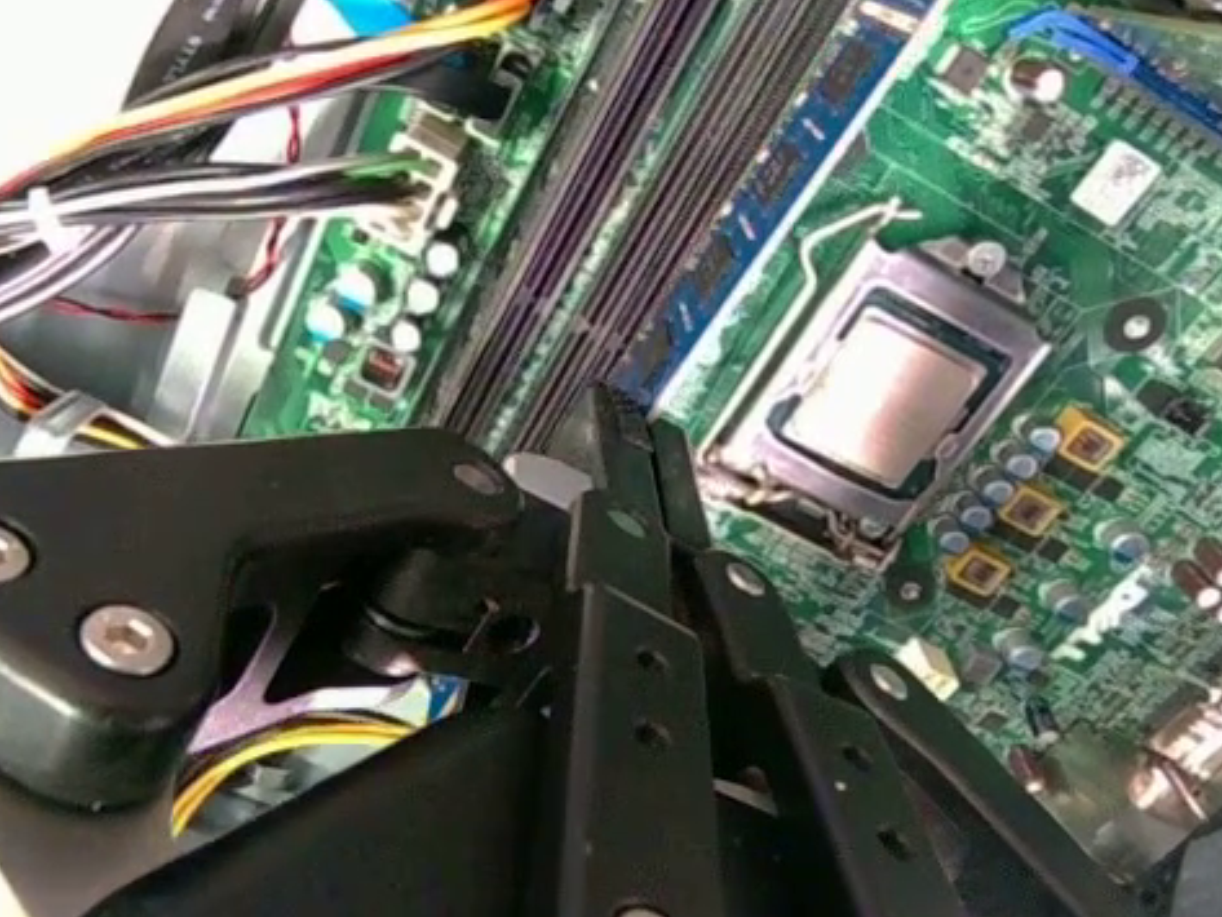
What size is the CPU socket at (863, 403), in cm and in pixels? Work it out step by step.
Actual size ≈ 6.4 cm
Edge pixels: (772, 515), (967, 276)
Size in pixels = √((967 - 772)² + (515 - 276)²) = 308 px
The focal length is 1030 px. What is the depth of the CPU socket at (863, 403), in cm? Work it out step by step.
Depth = focal length × actual size / size in pixels = 1030 × 6.4 / 308 = 21.4 cm
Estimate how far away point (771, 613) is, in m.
0.13
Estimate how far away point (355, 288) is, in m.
0.20
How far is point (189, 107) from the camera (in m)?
0.14
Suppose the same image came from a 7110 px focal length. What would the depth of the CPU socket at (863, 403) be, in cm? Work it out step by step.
Depth = focal length × actual size / size in pixels = 7110 × 6.4 / 308 = 147.7 cm
